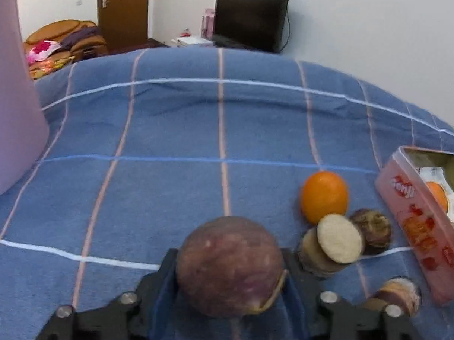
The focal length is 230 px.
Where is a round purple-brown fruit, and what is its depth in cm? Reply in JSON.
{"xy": [229, 265], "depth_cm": 8.4}
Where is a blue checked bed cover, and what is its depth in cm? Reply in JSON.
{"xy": [159, 119], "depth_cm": 20.0}
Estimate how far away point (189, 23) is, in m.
2.098
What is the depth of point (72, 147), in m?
0.177
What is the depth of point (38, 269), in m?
0.101
